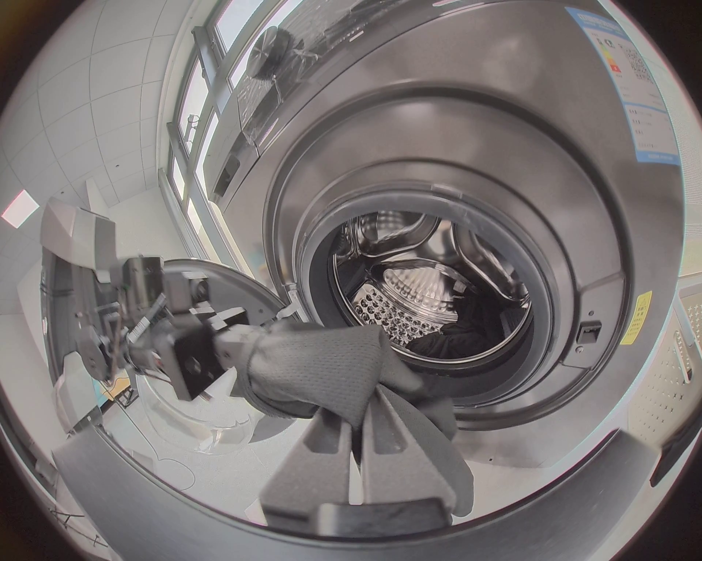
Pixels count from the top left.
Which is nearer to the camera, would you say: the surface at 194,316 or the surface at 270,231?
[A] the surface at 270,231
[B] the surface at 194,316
B
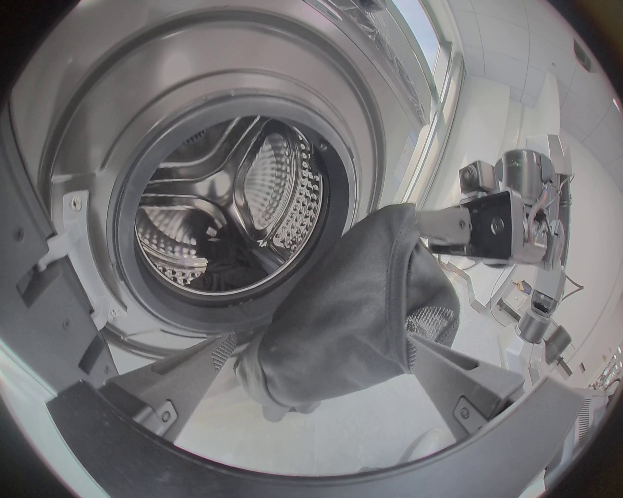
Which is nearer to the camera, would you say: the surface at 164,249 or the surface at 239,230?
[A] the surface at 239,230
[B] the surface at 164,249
B
